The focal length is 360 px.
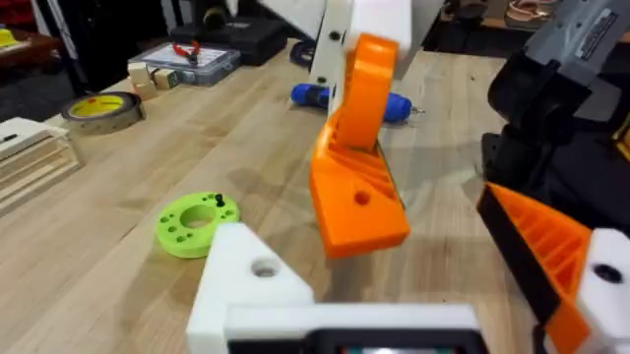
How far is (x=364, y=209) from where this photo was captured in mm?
164

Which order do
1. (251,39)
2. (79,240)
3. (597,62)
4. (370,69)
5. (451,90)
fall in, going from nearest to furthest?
(370,69), (597,62), (79,240), (451,90), (251,39)

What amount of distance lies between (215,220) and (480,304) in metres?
0.27

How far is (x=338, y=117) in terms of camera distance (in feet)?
0.62

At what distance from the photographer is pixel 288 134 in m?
0.56

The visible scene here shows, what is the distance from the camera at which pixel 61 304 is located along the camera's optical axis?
32.5cm

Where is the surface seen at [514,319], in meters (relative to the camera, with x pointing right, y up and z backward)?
(0.177, -0.121, -0.313)

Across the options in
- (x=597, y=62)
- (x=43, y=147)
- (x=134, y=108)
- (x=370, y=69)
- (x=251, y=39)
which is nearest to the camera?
(x=370, y=69)

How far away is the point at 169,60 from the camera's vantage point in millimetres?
730

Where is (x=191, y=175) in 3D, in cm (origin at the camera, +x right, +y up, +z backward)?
(-16.2, 0.7, -48.0)

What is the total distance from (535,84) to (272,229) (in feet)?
1.02

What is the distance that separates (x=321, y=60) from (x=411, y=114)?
0.40m

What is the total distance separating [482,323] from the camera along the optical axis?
1.019ft

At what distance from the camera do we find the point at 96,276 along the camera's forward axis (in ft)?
1.14

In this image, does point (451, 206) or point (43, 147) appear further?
point (43, 147)

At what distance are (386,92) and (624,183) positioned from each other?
1.36 meters

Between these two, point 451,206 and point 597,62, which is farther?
point 451,206

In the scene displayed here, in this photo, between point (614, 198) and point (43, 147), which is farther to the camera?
point (614, 198)

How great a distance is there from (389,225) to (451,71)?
716mm

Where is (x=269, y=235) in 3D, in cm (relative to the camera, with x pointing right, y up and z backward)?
(-4.7, -6.0, -39.2)

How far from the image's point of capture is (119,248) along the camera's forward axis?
0.38 m

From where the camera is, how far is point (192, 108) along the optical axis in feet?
2.09

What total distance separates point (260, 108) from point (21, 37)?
1.24 meters
